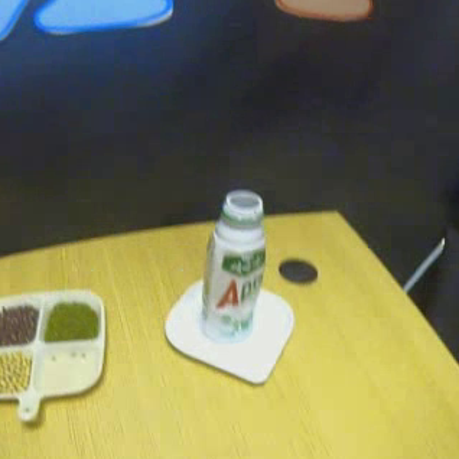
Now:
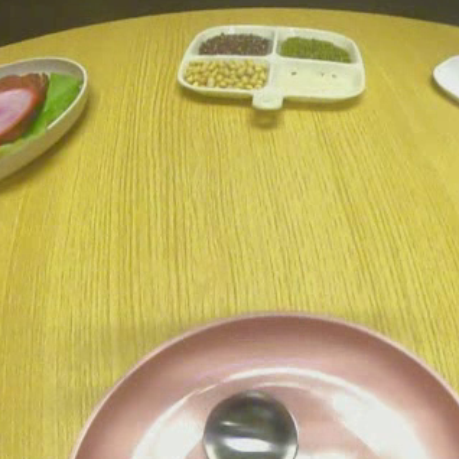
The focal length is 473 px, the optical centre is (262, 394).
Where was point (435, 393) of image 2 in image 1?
out of view
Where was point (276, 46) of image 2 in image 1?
[41, 323]
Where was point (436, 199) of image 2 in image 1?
out of view
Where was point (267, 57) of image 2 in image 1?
[32, 344]
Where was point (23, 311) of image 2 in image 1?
out of view
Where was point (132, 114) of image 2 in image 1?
out of view
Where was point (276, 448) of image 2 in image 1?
out of view
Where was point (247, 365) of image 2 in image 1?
out of view
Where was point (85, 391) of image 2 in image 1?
out of view
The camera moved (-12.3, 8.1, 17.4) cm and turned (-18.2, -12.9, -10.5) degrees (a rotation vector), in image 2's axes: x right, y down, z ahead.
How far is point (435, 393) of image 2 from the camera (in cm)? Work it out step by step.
Match in image 1: out of view, so can't triangulate
Depth ≈ 20.8 cm
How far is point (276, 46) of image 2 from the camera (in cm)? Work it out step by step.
Match in image 1: (41, 323)
Lens distortion: too large to triangulate
Depth ≈ 33.0 cm
